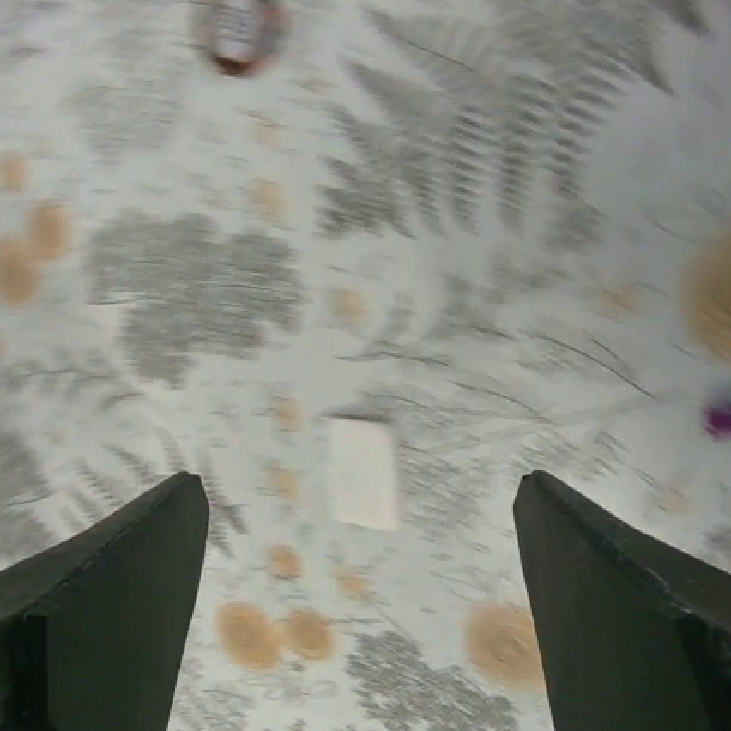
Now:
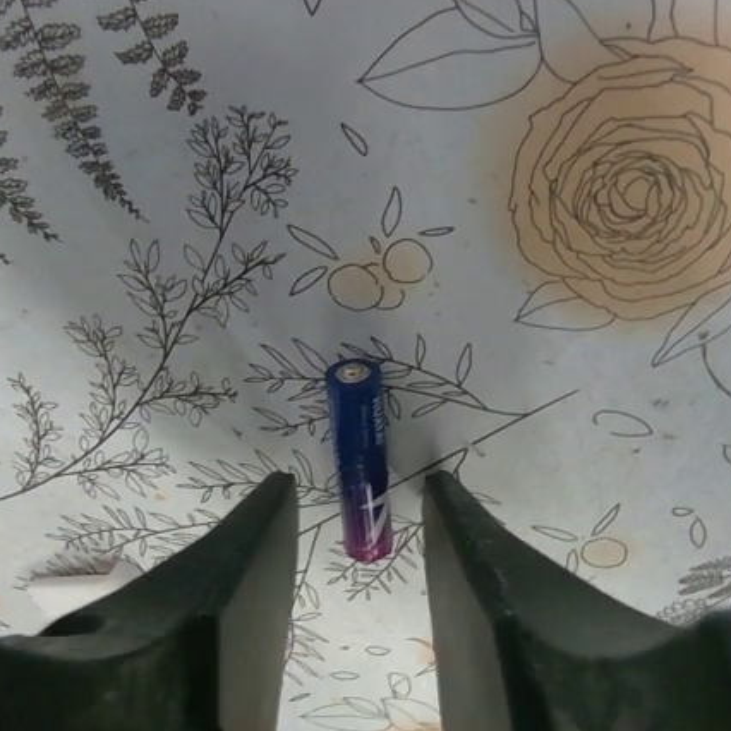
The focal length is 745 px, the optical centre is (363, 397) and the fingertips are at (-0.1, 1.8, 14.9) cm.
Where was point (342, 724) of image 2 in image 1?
[457, 589]
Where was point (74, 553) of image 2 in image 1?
[365, 406]
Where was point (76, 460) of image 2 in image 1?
[406, 349]
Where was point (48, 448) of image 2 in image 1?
[396, 337]
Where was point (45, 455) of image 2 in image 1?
[392, 341]
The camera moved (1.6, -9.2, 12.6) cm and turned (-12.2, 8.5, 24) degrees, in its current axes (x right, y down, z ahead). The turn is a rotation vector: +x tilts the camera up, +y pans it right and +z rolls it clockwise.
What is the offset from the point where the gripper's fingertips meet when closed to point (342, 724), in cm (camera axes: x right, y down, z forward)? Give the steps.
Same point in image 1: (457, 589)
Lens distortion: small
With the camera's turn undone = (457, 589) rotated by (12.2, -8.5, -24) degrees = (383, 399)
Parallax in y = 399 − 724 = -325 px
Pixels from centre = 399 − 397 = 2 px
Depth = (focal length × move down − pixels from centre × move ahead) ÷ parallax = (745 × (-9.2) − 2 × 12.6) ÷ (-325) = (-6854 − 25.2) ÷ (-325) = -6879.2 ÷ (-325) = 21.2 cm
Right of the camera = (x − centre x) × depth ÷ focal length = (342 − 363) × 21.2 ÷ 745 = -0.6 cm
Down from the camera = (y − centre y) × depth ÷ focal length = (724 − 397) × 21.2 ÷ 745 = 9.3 cm
From the fingertips = (right, down, depth) − fingertips = (-0.6, 9.3, 21.2) − (-0.1, 1.8, 14.9) = (-0.5, 7.5, 6.3) cm
Between the fingers? no
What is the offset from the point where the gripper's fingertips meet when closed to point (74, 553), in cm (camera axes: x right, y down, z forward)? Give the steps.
Same point in image 1: (365, 406)
Lens distortion: small
With the camera's turn undone = (365, 406) rotated by (12.2, -8.5, -24) degrees = (226, 271)
Parallax in y = 271 − 553 = -282 px
Pixels from centre = 271 − 397 = -126 px
Depth = (focal length × move down − pixels from centre × move ahead) ÷ parallax = (745 × (-9.2) − (-126) × 12.6) ÷ (-282) = (-6854 − (-1587.6)) ÷ (-282) = -5266.4 ÷ (-282) = 18.7 cm
Right of the camera = (x − centre x) × depth ÷ focal length = (74 − 363) × 18.7 ÷ 745 = -7.3 cm
Down from the camera = (y − centre y) × depth ÷ focal length = (553 − 397) × 18.7 ÷ 745 = 3.9 cm
From the fingertips = (right, down, depth) − fingertips = (-7.3, 3.9, 18.7) − (-0.1, 1.8, 14.9) = (-7.2, 2.1, 3.8) cm
Between the fingers? no
